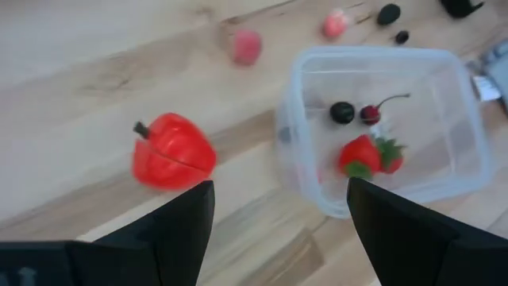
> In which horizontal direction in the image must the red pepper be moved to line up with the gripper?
right
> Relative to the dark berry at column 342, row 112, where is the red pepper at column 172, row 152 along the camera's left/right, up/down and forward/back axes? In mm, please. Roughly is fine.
144 millimeters left, then 38 millimeters down, then 82 millimeters back
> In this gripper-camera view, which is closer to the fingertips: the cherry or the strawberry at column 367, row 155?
the strawberry
